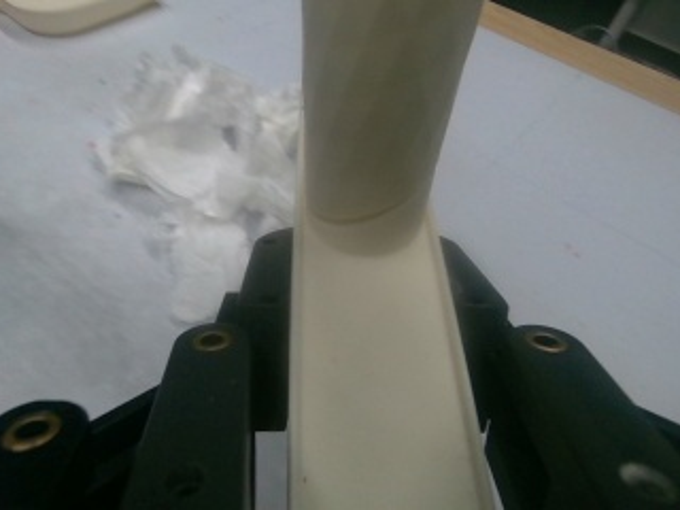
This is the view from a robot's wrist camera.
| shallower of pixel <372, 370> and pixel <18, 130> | Pixel <372, 370>. |
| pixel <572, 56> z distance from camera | 0.419 m. |
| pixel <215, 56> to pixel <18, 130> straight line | 0.139 m. |
